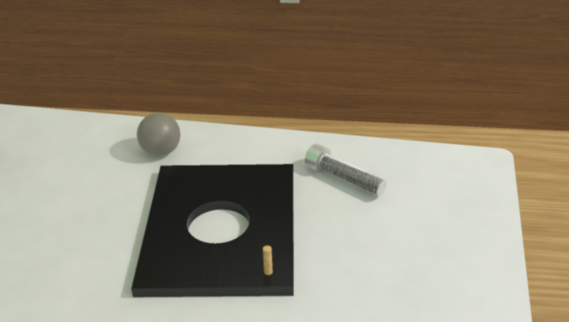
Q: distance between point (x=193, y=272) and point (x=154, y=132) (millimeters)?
~170 mm.
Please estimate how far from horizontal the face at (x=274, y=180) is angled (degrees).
~0 deg.
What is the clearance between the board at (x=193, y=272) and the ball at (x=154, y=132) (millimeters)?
~16 mm.
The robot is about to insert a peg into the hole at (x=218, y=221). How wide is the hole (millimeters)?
~54 mm.
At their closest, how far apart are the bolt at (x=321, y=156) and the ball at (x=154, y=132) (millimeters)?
~125 mm.
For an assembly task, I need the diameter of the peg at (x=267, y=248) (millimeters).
~6 mm.
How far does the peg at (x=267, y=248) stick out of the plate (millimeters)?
~26 mm.
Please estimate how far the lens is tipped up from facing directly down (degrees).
~53 deg.
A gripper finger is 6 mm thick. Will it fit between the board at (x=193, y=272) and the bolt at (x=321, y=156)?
Yep.
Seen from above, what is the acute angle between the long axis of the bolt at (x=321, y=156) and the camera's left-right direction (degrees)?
~40 deg.
